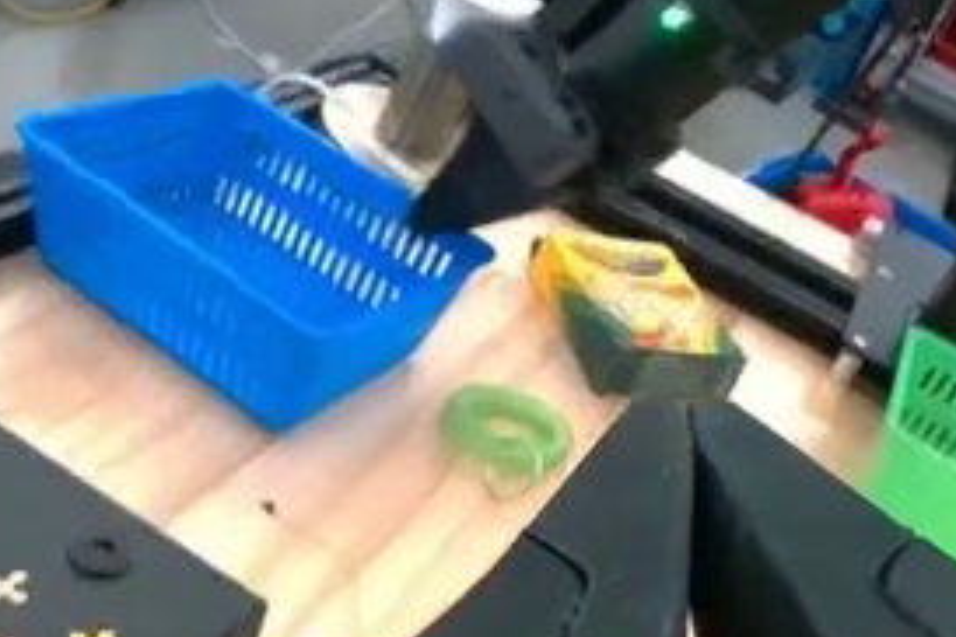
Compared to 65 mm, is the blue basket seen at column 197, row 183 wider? Yep
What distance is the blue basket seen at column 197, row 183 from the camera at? ~49.9 cm
